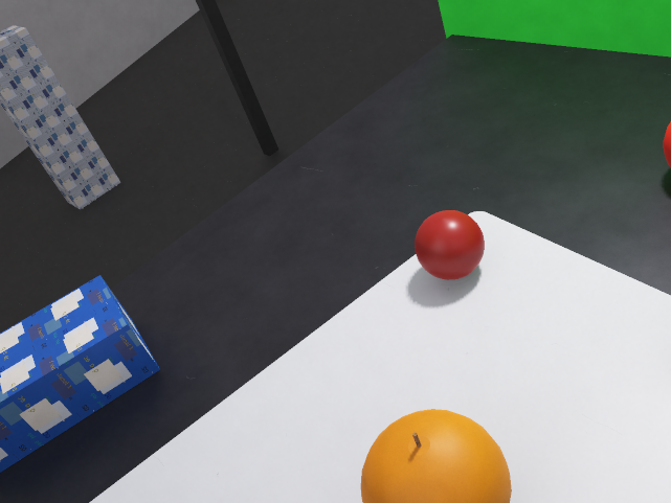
Operator: Tell me how far into the scene the box @ [37, 380] sits, measured from the camera. Give it in mm.
Robot: It's 551 millimetres away.
Operator: Estimate the distance between the camera and the ball @ [449, 245]. Give it in mm.
Robot: I'd estimate 533 millimetres.
Operator: Point [371, 494] and the ball @ [449, 245]: distance? Give it in mm.
Robot: That's roughly 223 millimetres.
Operator: Could you estimate how far point [371, 494] is from the camera? Give it in mm.
Robot: The camera is 370 millimetres from point [371, 494].
Operator: Point [216, 304] to the box @ [37, 380], how far? Give it in mm.
Robot: Best guess: 163 millimetres.
Operator: What's the depth of point [485, 489] in this frame? Give it in mm.
Robot: 354 millimetres.
